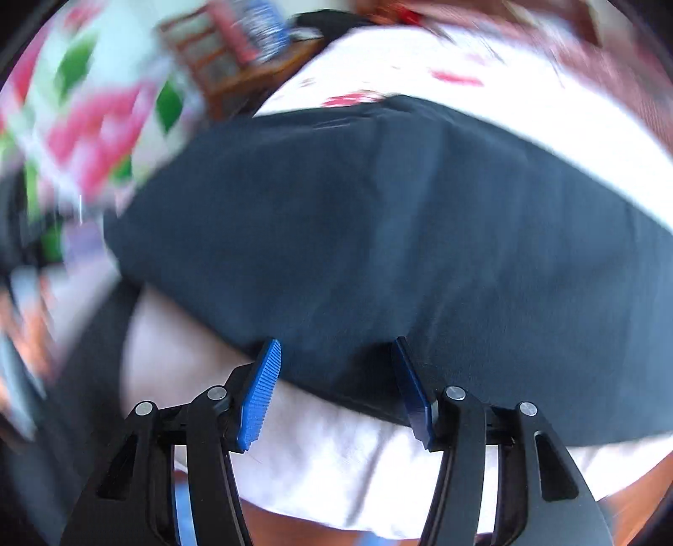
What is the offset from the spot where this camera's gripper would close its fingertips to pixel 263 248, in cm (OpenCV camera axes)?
(-4.0, -5.4, 0.6)

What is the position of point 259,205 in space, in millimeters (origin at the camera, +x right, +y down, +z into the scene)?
(-46, -46, 146)

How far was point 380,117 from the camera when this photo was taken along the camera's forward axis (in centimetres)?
15.5

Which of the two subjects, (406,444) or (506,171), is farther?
(506,171)

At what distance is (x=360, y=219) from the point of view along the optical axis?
5.13 inches

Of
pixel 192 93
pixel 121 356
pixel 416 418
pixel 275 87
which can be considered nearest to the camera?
pixel 416 418

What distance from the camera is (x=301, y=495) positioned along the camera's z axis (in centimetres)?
9.9

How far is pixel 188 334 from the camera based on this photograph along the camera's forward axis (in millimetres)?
150

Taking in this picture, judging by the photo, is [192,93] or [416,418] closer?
[416,418]

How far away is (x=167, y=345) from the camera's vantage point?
15.0 cm

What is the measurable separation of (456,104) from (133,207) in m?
0.360

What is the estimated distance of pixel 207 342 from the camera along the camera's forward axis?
144 mm

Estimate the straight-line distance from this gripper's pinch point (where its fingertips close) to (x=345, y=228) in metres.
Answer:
0.064

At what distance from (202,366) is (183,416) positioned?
78mm

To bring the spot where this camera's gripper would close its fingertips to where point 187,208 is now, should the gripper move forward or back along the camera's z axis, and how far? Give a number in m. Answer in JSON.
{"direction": "forward", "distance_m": 0.022}

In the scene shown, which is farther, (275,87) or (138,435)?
(275,87)

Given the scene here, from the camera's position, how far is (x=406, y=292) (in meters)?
0.118

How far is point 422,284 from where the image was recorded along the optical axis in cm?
11.8

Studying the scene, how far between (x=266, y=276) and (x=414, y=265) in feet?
0.244

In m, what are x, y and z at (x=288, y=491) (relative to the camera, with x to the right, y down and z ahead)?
(-0.025, 0.110, 0.101)

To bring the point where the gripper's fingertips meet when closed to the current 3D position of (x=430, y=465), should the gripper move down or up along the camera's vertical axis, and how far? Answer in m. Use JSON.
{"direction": "down", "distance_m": 0.051}

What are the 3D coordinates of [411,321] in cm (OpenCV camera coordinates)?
(3.4, 1.8, 11.4)

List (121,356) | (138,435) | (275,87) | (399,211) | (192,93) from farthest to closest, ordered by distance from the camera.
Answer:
1. (192,93)
2. (275,87)
3. (121,356)
4. (399,211)
5. (138,435)

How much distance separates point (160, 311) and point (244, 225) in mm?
101

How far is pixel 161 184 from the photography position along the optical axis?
6.63 inches

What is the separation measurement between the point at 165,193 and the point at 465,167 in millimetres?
215

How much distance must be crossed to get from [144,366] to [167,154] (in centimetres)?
121.2
